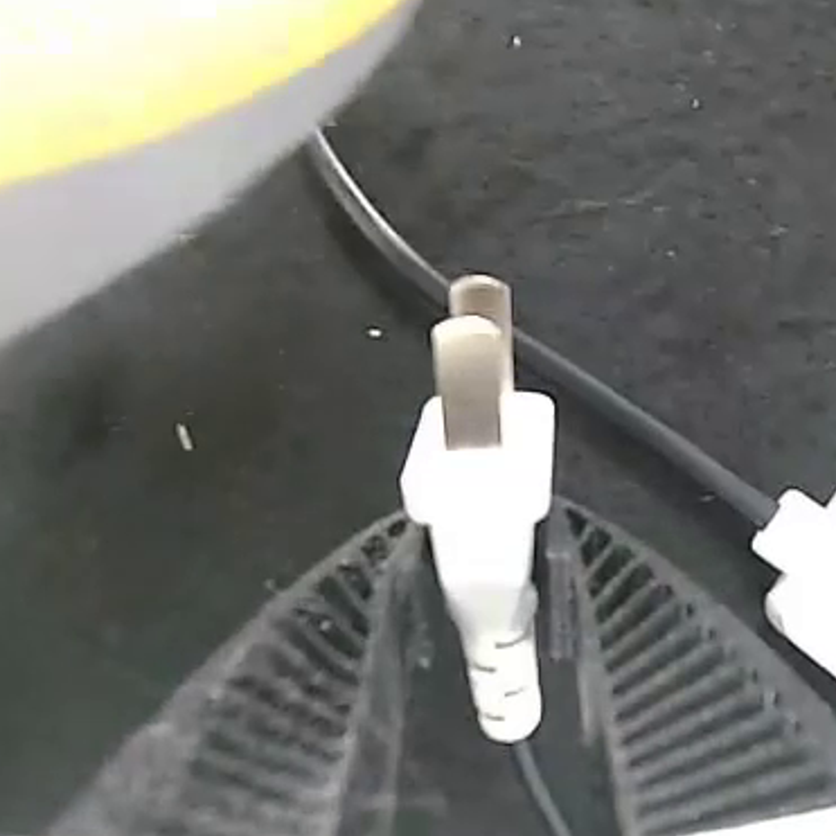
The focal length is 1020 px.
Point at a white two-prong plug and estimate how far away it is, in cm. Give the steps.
Pixel: (478, 460)
Endpoints: (404, 505), (546, 513)
Apparent size = √((546 − 404)² + (513 − 505)²) = 142 px
Physical size ≈ 1.6 cm
Distance = focal length × physical size / apparent size = 1020 × 1.6 / 142 = 11.5 cm
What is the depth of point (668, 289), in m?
0.171
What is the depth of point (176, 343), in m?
0.166
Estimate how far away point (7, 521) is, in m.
0.161
